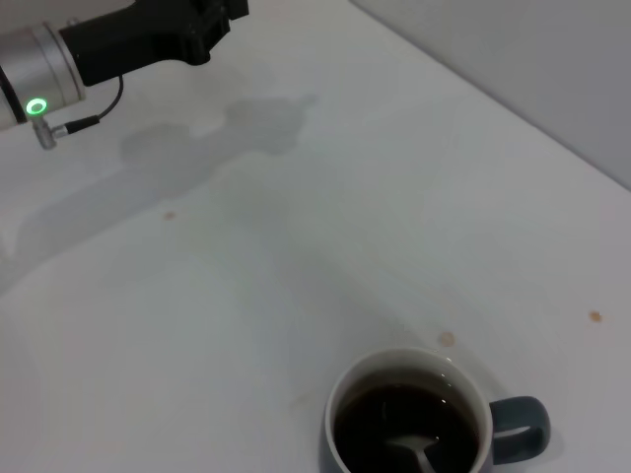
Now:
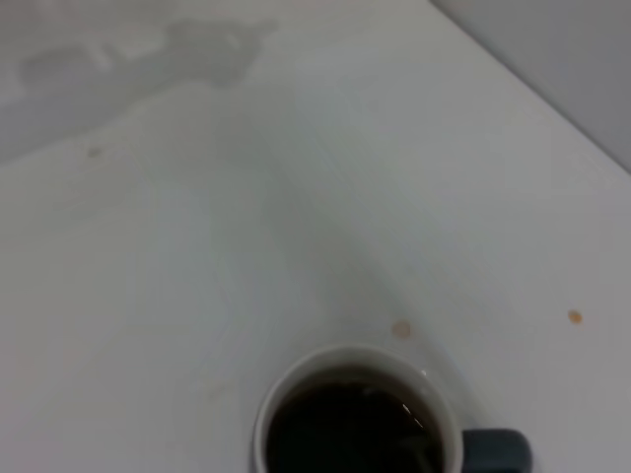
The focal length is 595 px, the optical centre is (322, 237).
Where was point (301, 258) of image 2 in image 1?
[355, 287]
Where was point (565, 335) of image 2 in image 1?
[588, 335]
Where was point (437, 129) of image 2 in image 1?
[460, 172]
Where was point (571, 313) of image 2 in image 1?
[591, 314]
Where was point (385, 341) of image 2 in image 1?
[434, 350]
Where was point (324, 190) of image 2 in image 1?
[369, 230]
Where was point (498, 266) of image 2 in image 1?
[524, 282]
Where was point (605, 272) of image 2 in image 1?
[618, 280]
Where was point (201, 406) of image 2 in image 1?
[286, 412]
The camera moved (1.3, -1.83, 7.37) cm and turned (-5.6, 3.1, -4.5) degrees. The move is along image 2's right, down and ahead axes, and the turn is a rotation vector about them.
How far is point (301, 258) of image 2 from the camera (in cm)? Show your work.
In image 1: (355, 287)
Lens distortion: small
Corrected for the turn = (355, 287) rotated by (5.6, -3.1, 4.5) degrees = (321, 230)
Shift in y = 230 - 258 = -28 px
Pixels from centre = 230 - 237 = -7 px
Depth = (focal length * move down - pixels from centre * move ahead) / shift = (595 * (-1.83) - (-7) * 7.37) / (-28) = (-1088.85 - (-51.59)) / (-28) = -1037.26 / (-28) = 37.0 cm
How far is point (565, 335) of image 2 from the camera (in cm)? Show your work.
In image 1: (588, 335)
Lens distortion: small
Corrected for the turn = (588, 335) rotated by (5.6, -3.1, 4.5) degrees = (541, 293)
Shift in y = 293 - 335 = -42 px
Pixels from centre = 293 - 237 = 56 px
Depth = (focal length * move down - pixels from centre * move ahead) / shift = (595 * (-1.83) - 56 * 7.37) / (-42) = (-1088.85 - 412.72) / (-42) = -1501.57 / (-42) = 35.8 cm
